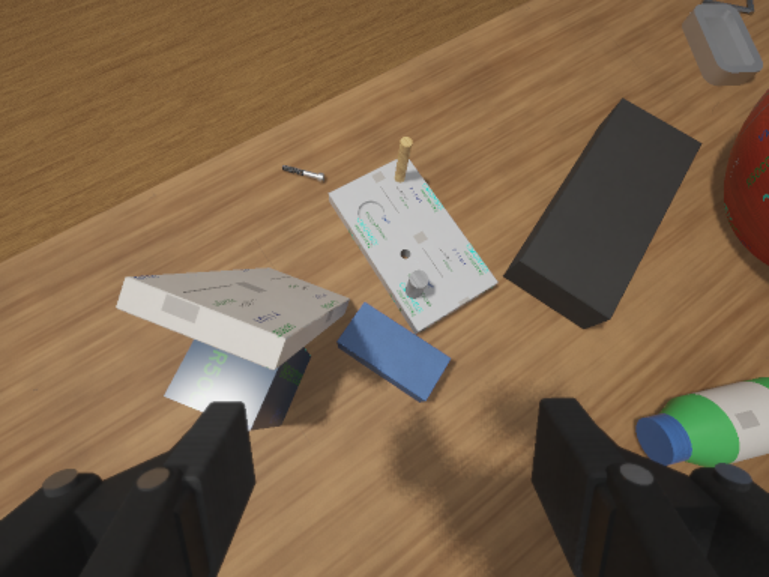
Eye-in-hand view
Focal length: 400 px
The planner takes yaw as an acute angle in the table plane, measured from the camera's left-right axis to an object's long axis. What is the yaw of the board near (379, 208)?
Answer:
58 degrees
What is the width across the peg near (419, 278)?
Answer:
0.5 inches
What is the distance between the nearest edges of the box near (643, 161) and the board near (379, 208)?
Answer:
0.5 inches
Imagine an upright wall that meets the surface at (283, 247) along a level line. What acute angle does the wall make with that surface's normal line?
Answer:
0 degrees
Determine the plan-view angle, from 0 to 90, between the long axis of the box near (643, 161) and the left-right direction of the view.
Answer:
55 degrees
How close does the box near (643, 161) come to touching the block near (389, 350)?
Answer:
3.3 inches
